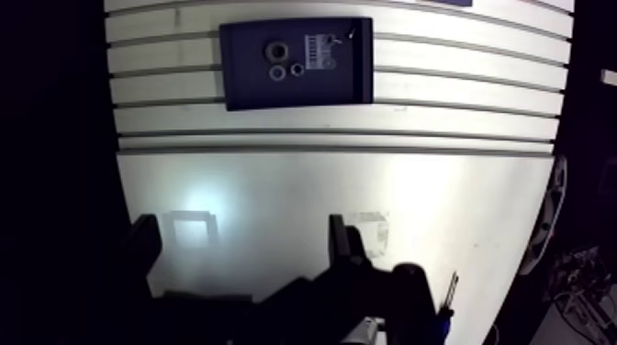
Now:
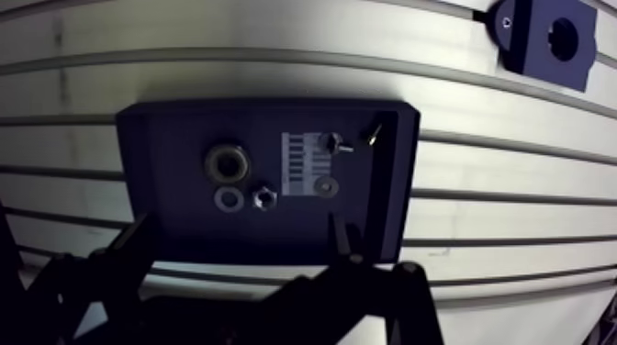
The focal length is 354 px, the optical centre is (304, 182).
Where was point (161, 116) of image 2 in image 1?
[240, 30]
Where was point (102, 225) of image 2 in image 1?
[193, 102]
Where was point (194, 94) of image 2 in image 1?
[258, 18]
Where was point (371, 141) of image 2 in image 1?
[350, 36]
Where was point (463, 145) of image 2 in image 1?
[402, 41]
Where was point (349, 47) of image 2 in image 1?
out of view
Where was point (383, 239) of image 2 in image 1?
[362, 89]
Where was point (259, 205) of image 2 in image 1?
[294, 73]
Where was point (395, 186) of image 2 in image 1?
[365, 57]
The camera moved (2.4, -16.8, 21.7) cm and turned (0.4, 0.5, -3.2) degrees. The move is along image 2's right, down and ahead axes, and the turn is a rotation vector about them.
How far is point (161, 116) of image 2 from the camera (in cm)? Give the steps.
In image 1: (240, 30)
Lens distortion: too large to triangulate
Depth ≈ 24.4 cm
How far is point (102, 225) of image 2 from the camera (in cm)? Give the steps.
In image 1: (193, 102)
Lens distortion: too large to triangulate
Depth ≈ 29.1 cm
